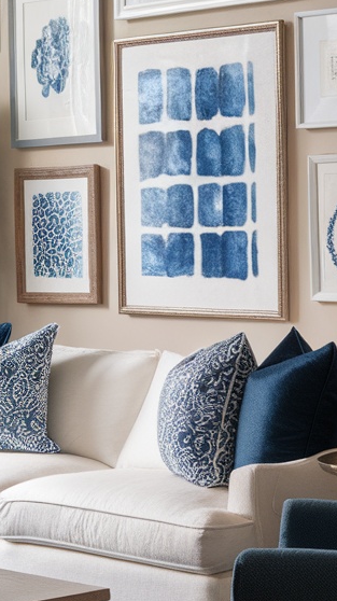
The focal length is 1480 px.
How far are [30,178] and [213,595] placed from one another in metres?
2.46

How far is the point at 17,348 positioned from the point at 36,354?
2.5 inches

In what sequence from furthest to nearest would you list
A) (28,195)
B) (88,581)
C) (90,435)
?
1. (28,195)
2. (90,435)
3. (88,581)

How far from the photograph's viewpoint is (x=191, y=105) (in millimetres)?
5279

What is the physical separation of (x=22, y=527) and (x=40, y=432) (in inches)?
25.5

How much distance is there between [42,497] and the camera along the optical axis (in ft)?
14.0

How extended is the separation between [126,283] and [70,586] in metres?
2.24

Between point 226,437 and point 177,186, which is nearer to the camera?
point 226,437

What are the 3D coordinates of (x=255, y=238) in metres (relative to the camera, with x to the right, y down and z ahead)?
(0.30, -0.21, 5.08)

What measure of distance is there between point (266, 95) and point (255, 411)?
1392 mm

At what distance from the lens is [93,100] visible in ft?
18.4

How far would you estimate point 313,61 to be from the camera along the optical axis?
490 cm

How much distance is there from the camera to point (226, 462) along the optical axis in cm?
420

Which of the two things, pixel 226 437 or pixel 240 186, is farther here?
pixel 240 186

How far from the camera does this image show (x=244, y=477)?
3.88 m

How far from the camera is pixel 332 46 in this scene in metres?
4.85

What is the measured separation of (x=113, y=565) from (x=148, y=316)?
1558mm

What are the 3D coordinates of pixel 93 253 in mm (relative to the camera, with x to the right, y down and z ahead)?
(-286, -178, 5620)

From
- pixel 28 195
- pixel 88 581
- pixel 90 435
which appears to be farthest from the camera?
pixel 28 195

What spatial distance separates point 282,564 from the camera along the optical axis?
103 inches

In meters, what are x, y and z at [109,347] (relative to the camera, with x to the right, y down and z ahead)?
(-0.22, 0.18, 5.61)

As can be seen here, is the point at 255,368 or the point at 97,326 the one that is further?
the point at 97,326

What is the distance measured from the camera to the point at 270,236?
16.5ft
